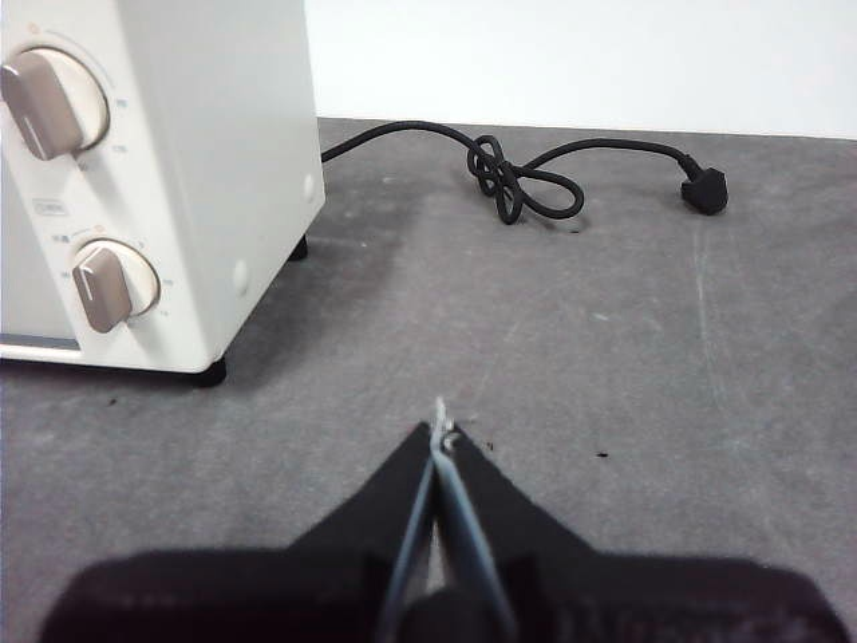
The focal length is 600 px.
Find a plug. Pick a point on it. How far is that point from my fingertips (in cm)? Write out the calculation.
Where the fingertips would meet: at (438, 436), depth ≈ 13.4 cm
Plug: at (706, 193), depth ≈ 50.4 cm
Ahead = object depth - fingertip depth = 50.4 - 13.4 = 37.0 cm
Right of the fingertips ≈ 22.2 cm
Down from the fingertips ≈ -13.1 cm
Straight-line distance = sqrt(ahead^2 + right^2 + down^2) = sqrt(37.0^2 + 22.2^2 + (-13.1)^2) = 45.1 cm
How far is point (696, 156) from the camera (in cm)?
64.3
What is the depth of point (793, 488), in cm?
27.3
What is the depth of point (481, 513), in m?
0.09
